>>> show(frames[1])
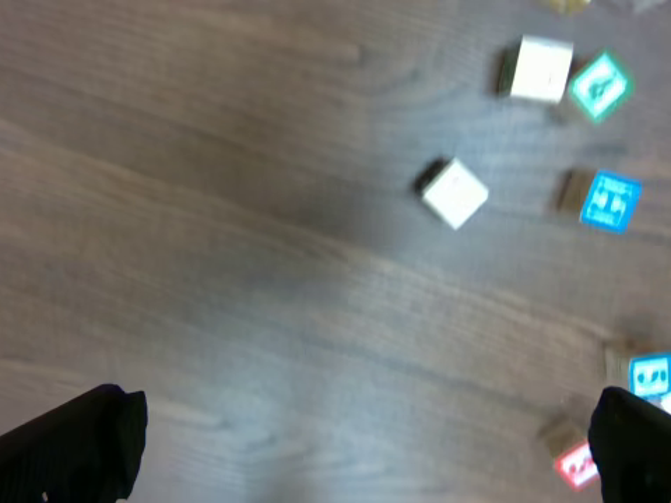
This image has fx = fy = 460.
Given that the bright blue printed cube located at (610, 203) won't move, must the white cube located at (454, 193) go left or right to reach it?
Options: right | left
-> right
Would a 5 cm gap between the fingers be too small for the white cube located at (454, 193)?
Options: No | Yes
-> No
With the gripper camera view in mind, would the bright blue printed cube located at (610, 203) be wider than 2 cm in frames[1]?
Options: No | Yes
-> Yes
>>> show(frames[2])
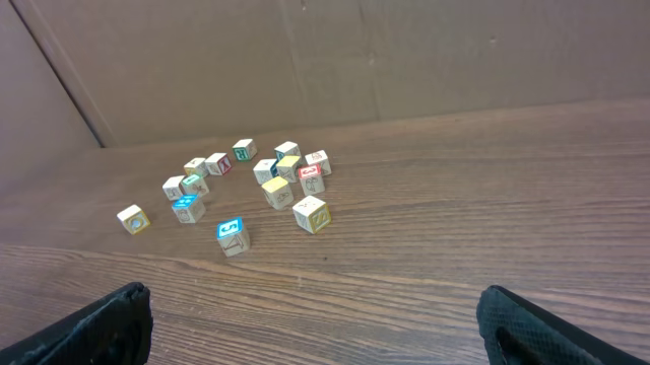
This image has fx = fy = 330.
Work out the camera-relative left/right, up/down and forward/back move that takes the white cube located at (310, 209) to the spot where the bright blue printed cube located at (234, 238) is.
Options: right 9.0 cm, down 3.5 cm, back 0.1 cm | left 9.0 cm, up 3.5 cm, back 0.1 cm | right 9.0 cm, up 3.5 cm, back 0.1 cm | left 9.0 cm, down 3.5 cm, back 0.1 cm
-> left 9.0 cm, down 3.5 cm, back 0.1 cm
